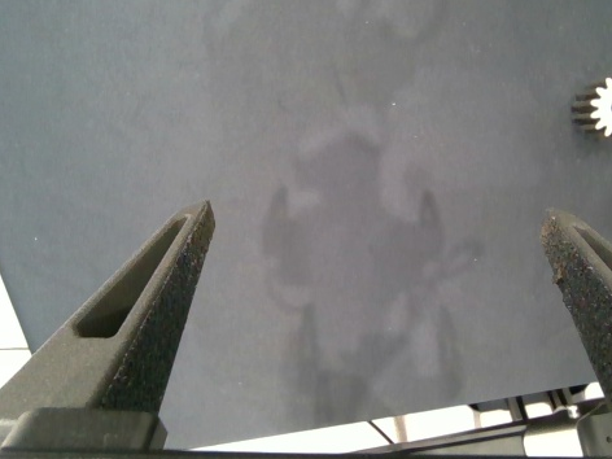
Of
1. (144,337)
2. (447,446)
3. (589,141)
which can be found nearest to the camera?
(144,337)

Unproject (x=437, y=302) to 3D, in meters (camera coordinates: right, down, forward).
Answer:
(0.105, 0.058, 0.327)

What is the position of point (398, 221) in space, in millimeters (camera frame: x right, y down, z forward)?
(71, -6, 316)

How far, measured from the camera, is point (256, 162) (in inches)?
12.38

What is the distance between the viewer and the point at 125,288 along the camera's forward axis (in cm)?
9.1

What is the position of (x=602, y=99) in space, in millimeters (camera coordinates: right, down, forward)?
(196, -87, 261)

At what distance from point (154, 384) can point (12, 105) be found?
0.316m

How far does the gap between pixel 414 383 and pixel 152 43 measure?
32.7 centimetres

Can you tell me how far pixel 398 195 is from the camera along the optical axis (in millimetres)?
311

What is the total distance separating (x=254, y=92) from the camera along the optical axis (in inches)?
11.94

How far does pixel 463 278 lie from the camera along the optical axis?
0.321 metres

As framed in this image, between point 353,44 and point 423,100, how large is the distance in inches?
2.47

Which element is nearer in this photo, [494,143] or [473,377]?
[494,143]

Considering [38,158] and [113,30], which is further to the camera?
[38,158]

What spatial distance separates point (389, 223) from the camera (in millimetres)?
317

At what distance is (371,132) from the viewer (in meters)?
0.303

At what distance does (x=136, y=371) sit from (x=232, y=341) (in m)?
0.280

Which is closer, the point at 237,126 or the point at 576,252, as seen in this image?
the point at 576,252

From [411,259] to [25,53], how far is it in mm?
314

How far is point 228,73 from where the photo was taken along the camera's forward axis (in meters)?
0.302

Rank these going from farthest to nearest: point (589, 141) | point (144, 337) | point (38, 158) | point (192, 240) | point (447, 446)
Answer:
point (447, 446)
point (38, 158)
point (589, 141)
point (192, 240)
point (144, 337)

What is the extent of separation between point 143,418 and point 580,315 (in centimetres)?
9.6

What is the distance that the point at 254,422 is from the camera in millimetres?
363
